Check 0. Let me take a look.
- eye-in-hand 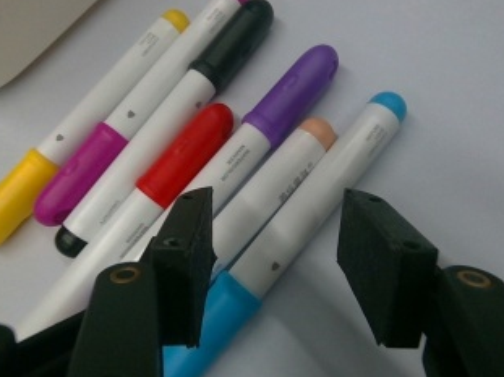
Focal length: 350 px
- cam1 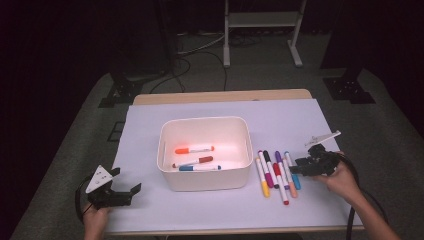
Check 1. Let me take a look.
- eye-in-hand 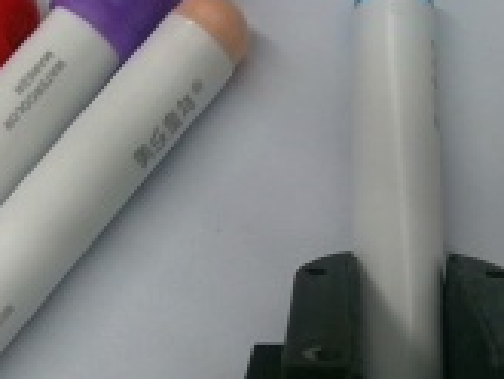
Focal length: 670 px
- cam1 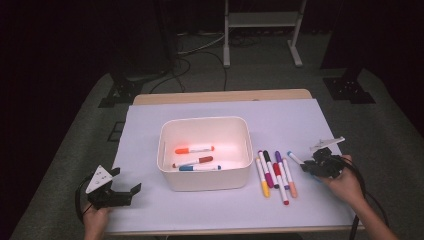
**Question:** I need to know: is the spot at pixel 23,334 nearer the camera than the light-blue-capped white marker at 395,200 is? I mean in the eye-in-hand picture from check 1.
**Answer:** no

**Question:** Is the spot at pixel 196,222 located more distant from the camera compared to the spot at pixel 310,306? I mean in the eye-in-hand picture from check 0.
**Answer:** no

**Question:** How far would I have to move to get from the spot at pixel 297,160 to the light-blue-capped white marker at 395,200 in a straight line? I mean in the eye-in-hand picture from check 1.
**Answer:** 3.5 centimeters

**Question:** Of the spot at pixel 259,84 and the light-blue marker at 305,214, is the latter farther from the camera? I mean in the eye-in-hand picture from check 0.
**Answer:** no

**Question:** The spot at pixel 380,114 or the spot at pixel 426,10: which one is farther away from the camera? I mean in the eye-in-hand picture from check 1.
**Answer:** the spot at pixel 426,10

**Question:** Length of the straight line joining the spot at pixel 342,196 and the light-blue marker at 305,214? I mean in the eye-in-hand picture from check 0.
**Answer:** 1.6 centimeters

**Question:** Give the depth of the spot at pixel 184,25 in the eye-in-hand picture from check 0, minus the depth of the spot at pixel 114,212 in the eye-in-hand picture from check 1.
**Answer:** 4.3 centimeters

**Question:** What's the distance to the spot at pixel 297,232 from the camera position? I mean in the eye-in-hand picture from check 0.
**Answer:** 12.2 centimeters

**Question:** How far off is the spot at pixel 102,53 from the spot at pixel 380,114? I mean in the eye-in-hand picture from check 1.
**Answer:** 5.4 centimeters

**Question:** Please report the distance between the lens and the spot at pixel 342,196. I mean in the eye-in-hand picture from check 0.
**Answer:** 12.7 centimeters

